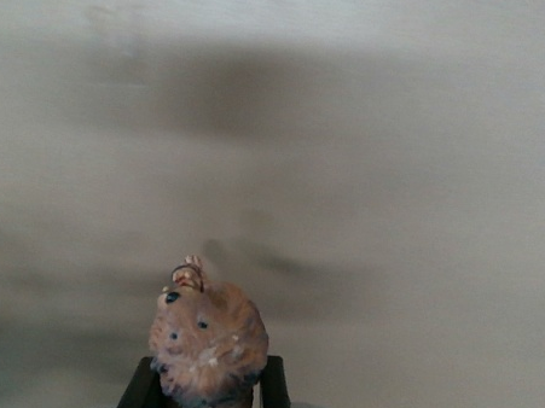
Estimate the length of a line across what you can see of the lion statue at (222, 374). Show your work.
Physical span ≈ 2.8 cm
Edge pixels: (158, 374), (260, 374)
Span in pixels = 260 − 158 = 102 px
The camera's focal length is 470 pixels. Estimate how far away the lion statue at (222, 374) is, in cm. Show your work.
Distance = focal length × physical span ÷ span in pixels = 470 × 2.8 ÷ 102 = 12.9 cm
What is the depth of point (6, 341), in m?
0.23
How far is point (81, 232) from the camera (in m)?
0.21
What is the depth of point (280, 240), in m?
0.21
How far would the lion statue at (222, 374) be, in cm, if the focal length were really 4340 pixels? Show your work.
Distance = focal length × physical span ÷ span in pixels = 4340 × 2.8 ÷ 102 = 119.1 cm
